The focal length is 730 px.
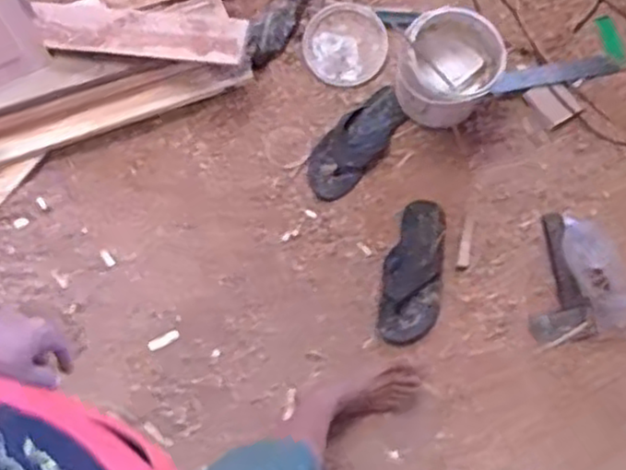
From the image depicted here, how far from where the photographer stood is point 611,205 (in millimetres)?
1571

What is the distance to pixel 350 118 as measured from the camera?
160.9 cm

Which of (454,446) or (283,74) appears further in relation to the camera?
(283,74)

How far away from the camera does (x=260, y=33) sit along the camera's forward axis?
1.644 m

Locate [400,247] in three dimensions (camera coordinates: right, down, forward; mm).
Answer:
(182, 24, 1515)

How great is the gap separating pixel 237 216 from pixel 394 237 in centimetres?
33.6

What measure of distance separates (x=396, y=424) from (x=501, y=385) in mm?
222

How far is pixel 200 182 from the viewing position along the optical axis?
1578mm

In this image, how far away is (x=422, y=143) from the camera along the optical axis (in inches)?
62.54

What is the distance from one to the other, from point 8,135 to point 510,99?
1084 millimetres

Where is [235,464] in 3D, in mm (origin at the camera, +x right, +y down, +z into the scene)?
(-89, 264, 876)

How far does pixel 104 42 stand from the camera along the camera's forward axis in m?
1.491

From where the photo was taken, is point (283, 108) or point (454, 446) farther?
point (283, 108)

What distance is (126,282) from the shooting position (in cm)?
153.9

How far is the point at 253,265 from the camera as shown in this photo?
154.0 cm

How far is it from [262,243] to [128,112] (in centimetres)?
40.5

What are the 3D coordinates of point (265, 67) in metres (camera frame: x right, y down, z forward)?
(-0.109, -0.382, 1.638)

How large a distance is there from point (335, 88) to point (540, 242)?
562 mm

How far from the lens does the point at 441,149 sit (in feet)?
5.192

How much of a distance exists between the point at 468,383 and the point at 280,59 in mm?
814
